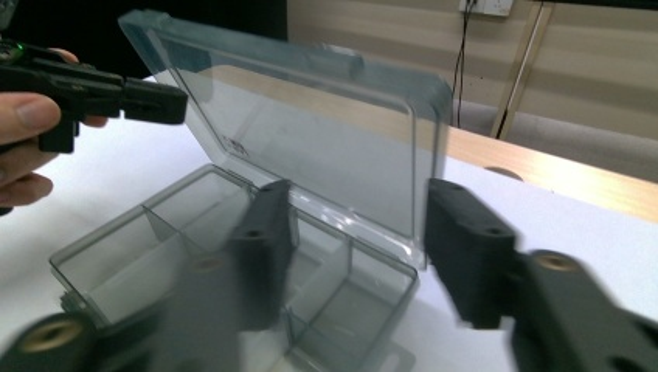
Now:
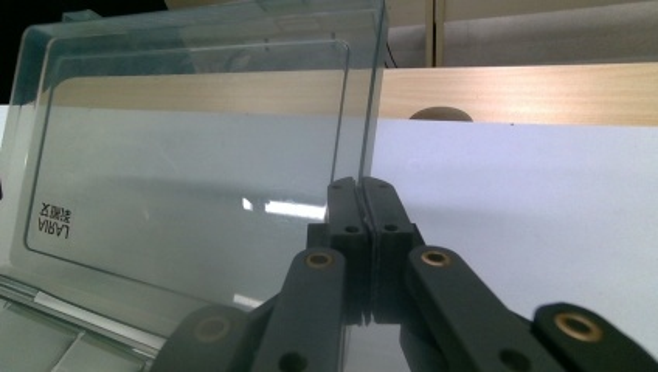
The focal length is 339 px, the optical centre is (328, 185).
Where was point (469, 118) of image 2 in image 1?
[522, 180]
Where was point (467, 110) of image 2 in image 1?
[523, 177]
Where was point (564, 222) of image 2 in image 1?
[568, 252]
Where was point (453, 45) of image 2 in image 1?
[518, 134]
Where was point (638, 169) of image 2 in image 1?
[627, 239]
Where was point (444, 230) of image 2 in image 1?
hidden
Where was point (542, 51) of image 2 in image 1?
[601, 165]
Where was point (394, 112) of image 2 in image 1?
[471, 161]
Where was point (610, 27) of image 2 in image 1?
out of view
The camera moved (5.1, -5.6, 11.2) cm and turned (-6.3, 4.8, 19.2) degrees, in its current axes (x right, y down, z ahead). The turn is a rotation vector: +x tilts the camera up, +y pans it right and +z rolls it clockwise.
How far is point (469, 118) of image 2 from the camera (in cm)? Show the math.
Same point in image 1: (522, 180)
Lens distortion: small
With the camera's turn undone = (522, 180) rotated by (6.3, -4.8, -19.2) degrees = (471, 87)
Disparity in y = 87 - 118 = -31 px
Pixels from centre = 87 - 185 = -98 px
Depth = (focal length × move down - pixels from centre × move ahead) / disparity = (339 × (-5.6) - (-98) × 11.2) / (-31) = (-1898.4 - (-1097.6)) / (-31) = -800.8 / (-31) = 25.8 cm
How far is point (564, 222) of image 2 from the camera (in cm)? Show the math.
Same point in image 1: (568, 252)
Lens distortion: small
With the camera's turn undone = (568, 252) rotated by (6.3, -4.8, -19.2) degrees = (530, 139)
Disparity in y = 139 - 222 = -83 px
Pixels from centre = 139 - 185 = -46 px
Depth = (focal length × move down - pixels from centre × move ahead) / disparity = (339 × (-5.6) - (-46) × 11.2) / (-83) = (-1898.4 - (-515.2)) / (-83) = -1383.2 / (-83) = 16.7 cm
